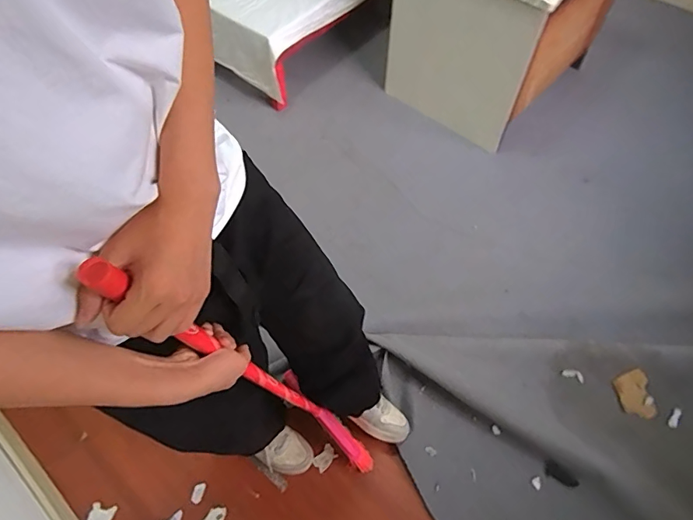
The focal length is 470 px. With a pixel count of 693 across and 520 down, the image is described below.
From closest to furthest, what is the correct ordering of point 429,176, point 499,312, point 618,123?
1. point 499,312
2. point 429,176
3. point 618,123

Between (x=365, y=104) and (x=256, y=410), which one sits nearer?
(x=256, y=410)

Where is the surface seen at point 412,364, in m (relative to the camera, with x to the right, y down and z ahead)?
(0.182, 0.285, 1.302)

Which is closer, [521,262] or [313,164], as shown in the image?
[521,262]

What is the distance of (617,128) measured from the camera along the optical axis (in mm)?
1927

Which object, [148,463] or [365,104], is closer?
[148,463]

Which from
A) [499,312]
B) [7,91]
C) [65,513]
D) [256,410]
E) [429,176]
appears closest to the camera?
[7,91]

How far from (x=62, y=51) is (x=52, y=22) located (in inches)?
0.63

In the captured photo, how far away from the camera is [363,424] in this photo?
121.7 centimetres

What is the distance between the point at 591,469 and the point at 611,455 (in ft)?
0.230

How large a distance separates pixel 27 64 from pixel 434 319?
129.8cm

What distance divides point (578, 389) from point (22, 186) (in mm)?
1361

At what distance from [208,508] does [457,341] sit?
2.576ft

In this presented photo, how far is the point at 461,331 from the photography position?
139.9 cm

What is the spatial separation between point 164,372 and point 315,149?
4.680 feet

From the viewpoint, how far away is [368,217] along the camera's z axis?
5.594ft

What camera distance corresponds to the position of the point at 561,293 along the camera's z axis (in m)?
1.412

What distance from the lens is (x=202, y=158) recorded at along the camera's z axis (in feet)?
1.365

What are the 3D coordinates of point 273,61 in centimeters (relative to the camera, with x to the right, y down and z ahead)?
(-26.4, -72.3, 164.9)

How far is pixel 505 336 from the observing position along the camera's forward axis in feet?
4.531

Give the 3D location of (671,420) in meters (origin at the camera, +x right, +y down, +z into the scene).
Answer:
(0.860, 0.422, 1.264)

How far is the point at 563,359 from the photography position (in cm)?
132.4

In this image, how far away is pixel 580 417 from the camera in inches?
49.30
